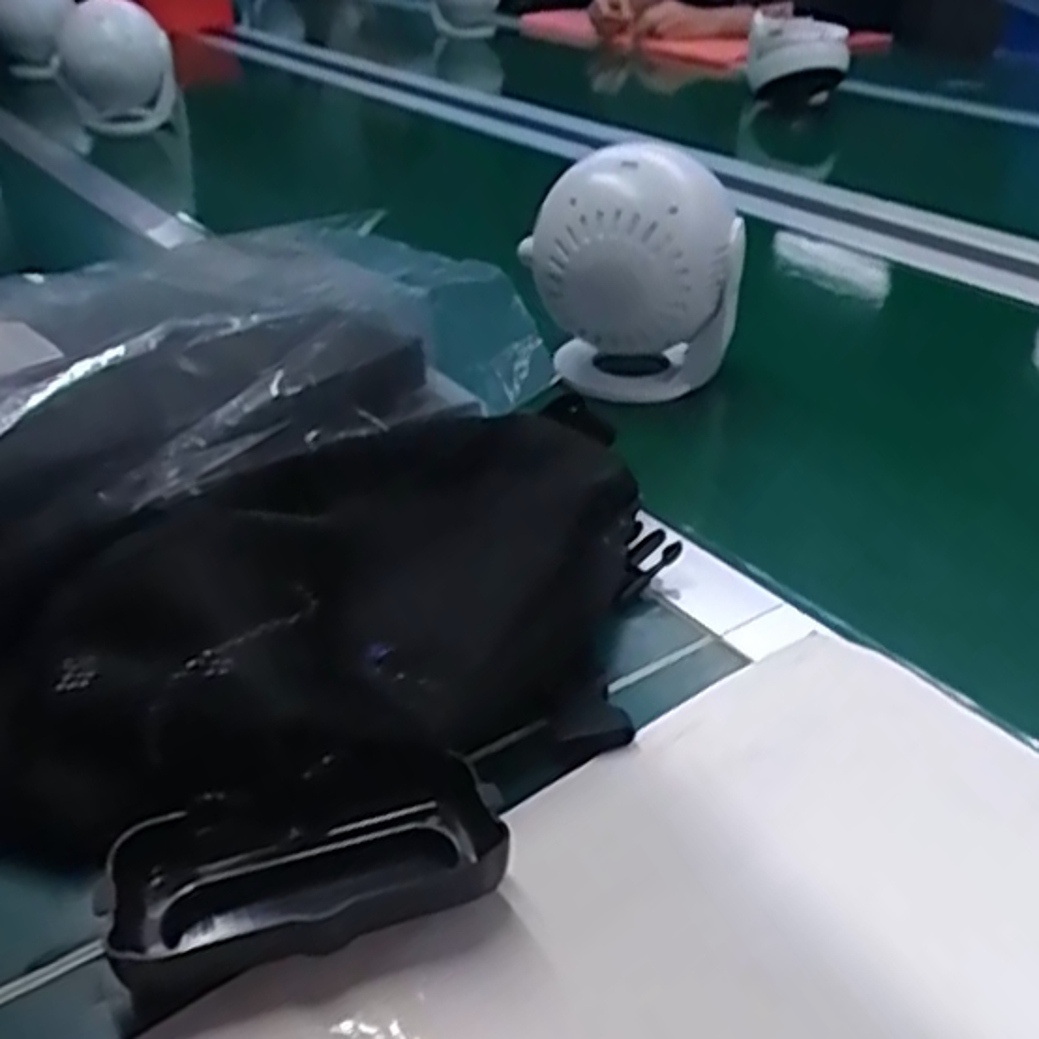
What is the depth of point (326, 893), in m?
0.31
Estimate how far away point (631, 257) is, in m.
0.58
